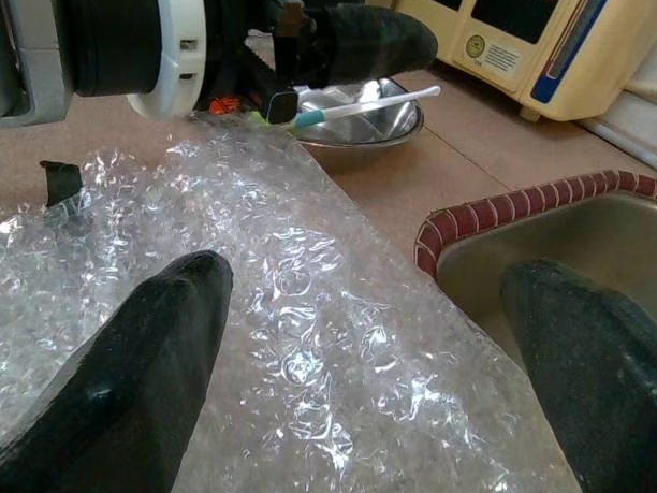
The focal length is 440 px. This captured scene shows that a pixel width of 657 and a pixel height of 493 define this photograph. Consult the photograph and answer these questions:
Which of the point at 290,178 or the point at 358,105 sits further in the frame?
the point at 358,105

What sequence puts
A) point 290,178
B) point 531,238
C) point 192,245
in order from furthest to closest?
point 531,238, point 290,178, point 192,245

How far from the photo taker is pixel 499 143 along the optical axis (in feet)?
1.102

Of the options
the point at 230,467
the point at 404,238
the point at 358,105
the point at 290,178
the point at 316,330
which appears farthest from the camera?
the point at 358,105

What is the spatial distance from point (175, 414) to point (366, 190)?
186 millimetres

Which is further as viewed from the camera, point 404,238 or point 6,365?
point 404,238

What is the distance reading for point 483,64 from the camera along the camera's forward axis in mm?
374

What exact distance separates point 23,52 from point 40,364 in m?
0.074

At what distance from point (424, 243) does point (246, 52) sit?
12.7cm

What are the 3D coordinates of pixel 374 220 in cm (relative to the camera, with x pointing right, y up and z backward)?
(2.3, 1.3, -21.9)

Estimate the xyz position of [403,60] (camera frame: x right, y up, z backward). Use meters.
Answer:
(0.030, 0.076, -0.172)

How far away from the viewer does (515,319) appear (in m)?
0.093

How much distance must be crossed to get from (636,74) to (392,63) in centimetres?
38.7

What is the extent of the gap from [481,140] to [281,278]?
26.6 centimetres

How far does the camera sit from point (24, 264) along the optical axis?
0.121m

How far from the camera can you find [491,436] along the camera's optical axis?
98mm

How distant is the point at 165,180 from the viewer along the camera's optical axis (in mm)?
156

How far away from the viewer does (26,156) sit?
7.61 inches

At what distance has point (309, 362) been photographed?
0.106 meters

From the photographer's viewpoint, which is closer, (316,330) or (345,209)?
(316,330)

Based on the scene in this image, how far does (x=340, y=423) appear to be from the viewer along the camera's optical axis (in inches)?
3.86

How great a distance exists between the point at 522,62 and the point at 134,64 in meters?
0.330

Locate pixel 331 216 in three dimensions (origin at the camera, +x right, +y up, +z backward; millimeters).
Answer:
(1, 10, -144)
